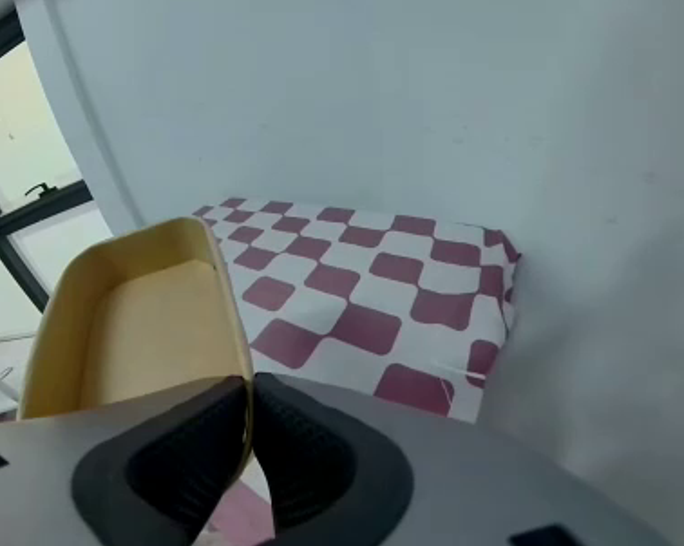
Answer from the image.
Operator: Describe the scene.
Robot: A gripper with black fingers holds the edge of a yellow, rounded rectangular container. Behind it is a surface covered with a checkered white and dull-red cloth, set against a plain pale wall. Part of a dark-framed window or door shows at the left.
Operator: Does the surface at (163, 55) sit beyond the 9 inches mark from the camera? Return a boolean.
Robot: true
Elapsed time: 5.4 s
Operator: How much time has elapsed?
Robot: 5.4 seconds have elapsed.
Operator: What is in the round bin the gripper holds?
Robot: It's rectangular, not round, and looks empty.
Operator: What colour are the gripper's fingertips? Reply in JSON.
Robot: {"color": "black"}
